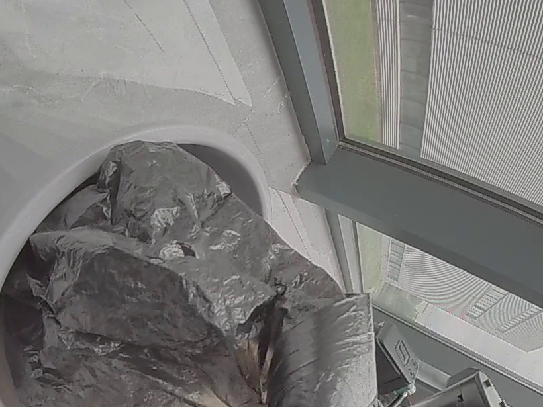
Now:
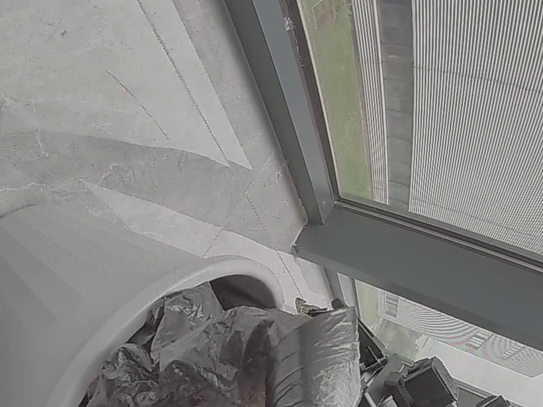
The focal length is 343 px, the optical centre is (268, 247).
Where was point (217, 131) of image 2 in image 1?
[216, 50]
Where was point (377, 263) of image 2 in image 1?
[380, 207]
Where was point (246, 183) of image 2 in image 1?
[245, 110]
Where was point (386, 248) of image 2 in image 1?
[390, 193]
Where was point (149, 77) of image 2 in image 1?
out of view
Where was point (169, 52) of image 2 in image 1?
out of view
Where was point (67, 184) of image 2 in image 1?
[54, 89]
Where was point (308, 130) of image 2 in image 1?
[314, 60]
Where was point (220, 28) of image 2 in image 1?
out of view
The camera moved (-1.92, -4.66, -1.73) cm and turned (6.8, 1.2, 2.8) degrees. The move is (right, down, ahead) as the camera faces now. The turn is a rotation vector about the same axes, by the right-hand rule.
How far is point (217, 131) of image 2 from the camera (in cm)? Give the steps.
Same point in image 1: (216, 50)
Lens distortion: too large to triangulate
Depth by eye ≈ 46.1 cm
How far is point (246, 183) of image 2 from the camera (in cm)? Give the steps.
Same point in image 1: (245, 110)
Lens distortion: too large to triangulate
Depth by eye ≈ 56.1 cm
